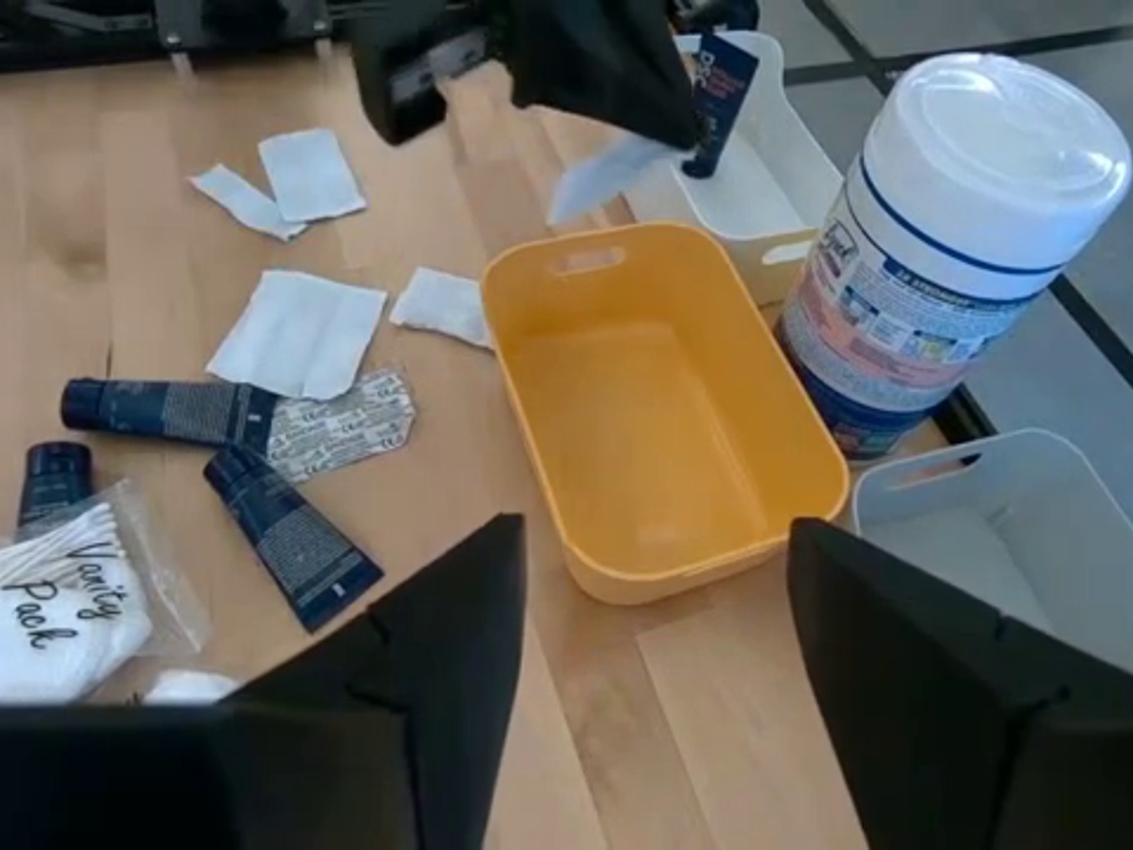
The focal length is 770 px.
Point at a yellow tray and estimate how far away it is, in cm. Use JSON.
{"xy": [683, 452], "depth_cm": 45.9}
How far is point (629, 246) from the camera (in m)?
0.454
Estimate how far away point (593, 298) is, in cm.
47.7
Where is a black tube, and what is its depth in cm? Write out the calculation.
Location: (322, 570)
Opposite edges: (208, 463), (349, 604)
Size in the image = √((349 − 208)² + (604 − 463)²) = 199 px
True size ≈ 10.3 cm
Distance from the camera = focal length × true size ÷ size in the image = 770 × 10.3 ÷ 199 = 39.9 cm
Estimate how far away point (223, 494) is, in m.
0.395
